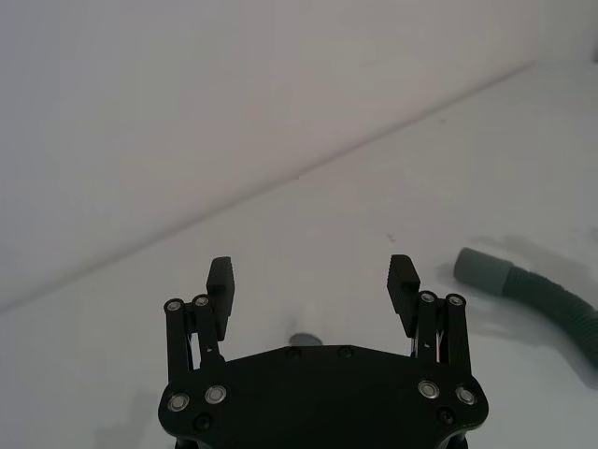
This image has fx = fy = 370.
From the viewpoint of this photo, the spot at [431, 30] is 49.6 cm away.
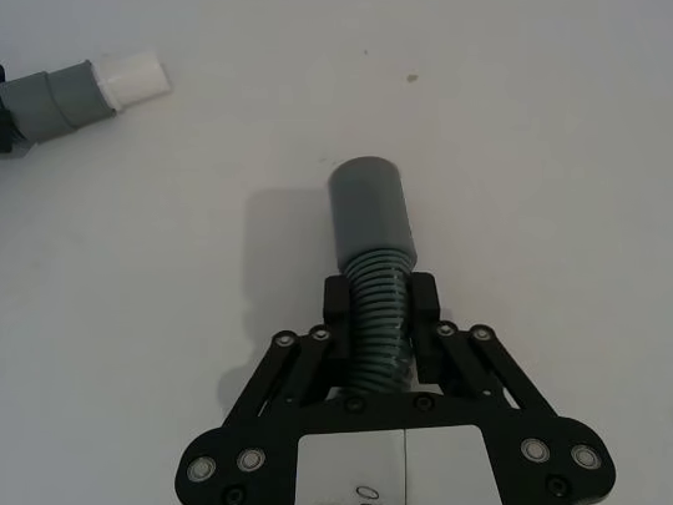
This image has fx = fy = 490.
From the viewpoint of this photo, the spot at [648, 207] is 17.3 cm away.
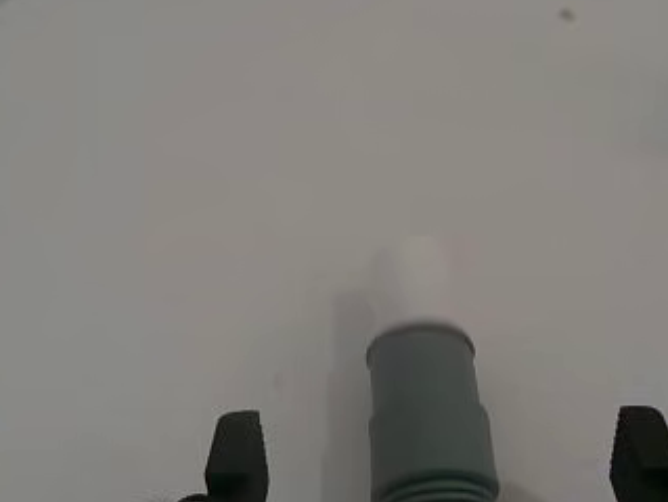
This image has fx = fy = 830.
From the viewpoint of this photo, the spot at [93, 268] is 23.8 cm away.
